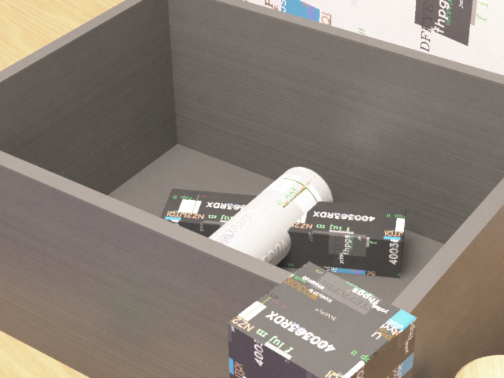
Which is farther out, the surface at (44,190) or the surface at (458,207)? surface at (458,207)
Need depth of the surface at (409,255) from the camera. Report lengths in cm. 94.2
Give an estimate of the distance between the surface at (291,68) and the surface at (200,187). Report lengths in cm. 14.9
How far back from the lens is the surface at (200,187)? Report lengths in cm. 103.0
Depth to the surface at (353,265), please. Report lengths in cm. 91.7
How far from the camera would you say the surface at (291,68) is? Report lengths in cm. 95.7
